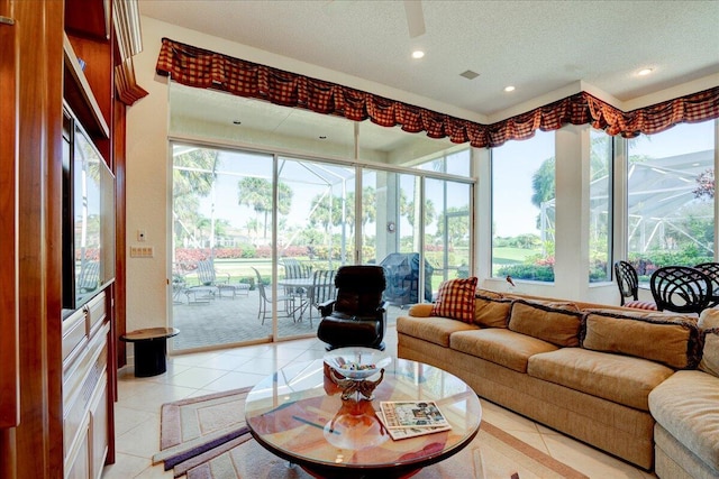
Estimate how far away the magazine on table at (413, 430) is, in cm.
151.9
